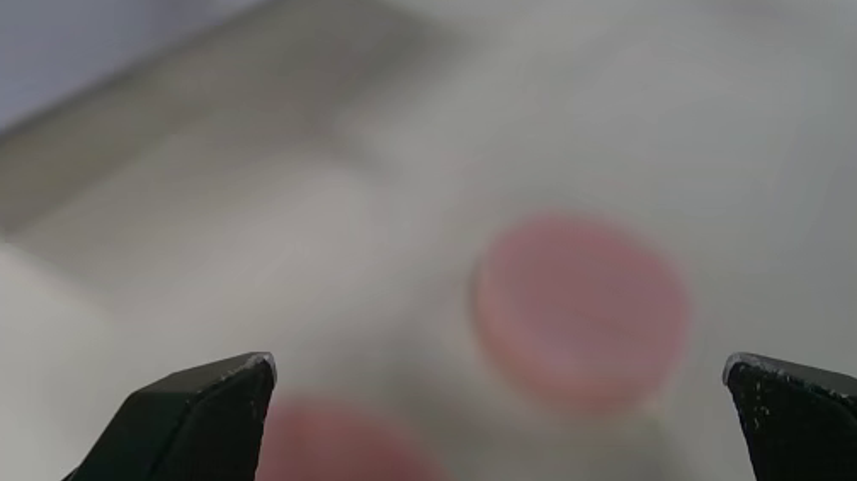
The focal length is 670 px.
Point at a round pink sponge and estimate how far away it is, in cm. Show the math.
Pixel: (582, 311)
Edges: (484, 256), (669, 367)
Size in the image = √((669 − 484)² + (367 − 256)²) = 216 px
Physical size ≈ 5.6 cm
Depth = focal length × physical size ÷ size in the image = 670 × 5.6 ÷ 216 = 17.4 cm
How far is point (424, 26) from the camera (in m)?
0.27
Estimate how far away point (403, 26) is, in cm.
26.5
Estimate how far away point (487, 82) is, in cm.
24.9
